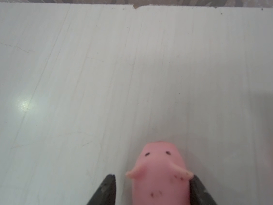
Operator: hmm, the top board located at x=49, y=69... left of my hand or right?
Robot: left
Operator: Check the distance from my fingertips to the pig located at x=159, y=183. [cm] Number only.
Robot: 1.9
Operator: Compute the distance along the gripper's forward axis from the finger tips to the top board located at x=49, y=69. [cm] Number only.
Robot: 7.5
